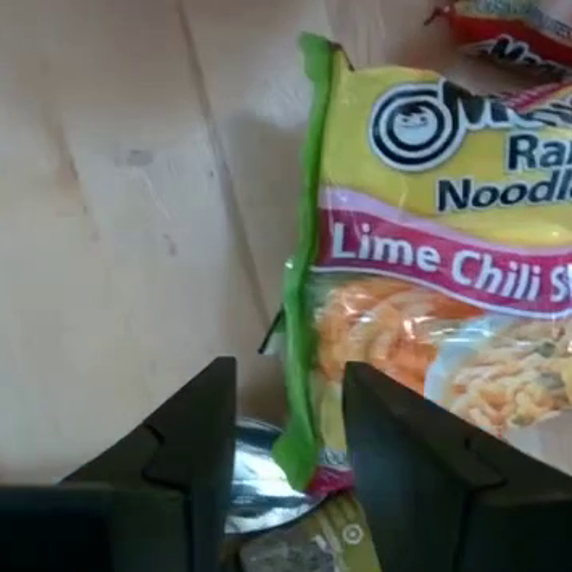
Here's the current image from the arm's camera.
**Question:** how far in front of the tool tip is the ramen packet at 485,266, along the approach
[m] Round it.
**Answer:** About 0.02 m, forward only.

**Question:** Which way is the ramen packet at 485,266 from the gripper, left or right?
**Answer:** My answer: right.

